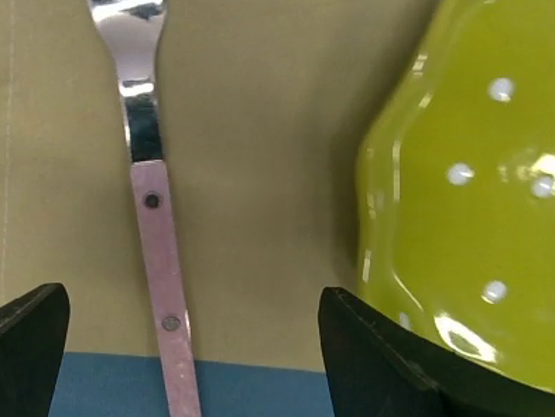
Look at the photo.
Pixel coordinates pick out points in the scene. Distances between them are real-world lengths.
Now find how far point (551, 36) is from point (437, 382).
roughly 137 millimetres
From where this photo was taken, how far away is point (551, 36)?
roughly 179 millimetres
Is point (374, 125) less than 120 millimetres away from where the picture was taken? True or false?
false
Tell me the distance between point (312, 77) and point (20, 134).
roughly 94 millimetres
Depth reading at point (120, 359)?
roughly 199 millimetres
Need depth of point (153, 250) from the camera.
roughly 185 millimetres
